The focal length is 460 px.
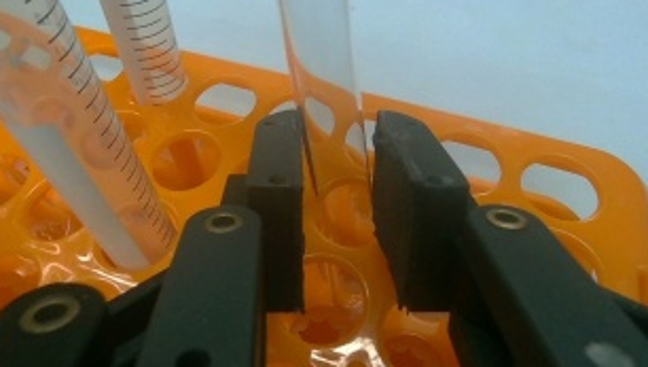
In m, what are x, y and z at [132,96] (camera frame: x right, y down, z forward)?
(-0.057, -0.026, 0.133)

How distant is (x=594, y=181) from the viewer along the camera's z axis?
0.379 feet

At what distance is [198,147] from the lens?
12.3 centimetres

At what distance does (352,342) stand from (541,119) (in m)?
0.138

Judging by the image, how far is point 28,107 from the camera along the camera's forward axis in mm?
65

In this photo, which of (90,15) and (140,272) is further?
(90,15)

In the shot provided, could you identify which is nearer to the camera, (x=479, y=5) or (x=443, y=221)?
(x=443, y=221)

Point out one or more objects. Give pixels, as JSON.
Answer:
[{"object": "blue-capped tube", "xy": [314, 30]}]

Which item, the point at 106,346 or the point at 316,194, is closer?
the point at 106,346

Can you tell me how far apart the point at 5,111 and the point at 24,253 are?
52 millimetres

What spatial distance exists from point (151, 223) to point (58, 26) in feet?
0.155

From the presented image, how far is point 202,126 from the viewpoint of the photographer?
0.125 meters

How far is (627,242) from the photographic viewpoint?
106 mm

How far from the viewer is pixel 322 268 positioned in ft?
0.305

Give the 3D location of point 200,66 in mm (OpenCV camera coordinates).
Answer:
(-38, -36, 138)

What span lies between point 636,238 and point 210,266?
0.095 metres

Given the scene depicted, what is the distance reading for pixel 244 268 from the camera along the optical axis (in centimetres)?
6.2

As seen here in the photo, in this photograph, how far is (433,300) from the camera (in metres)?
0.084
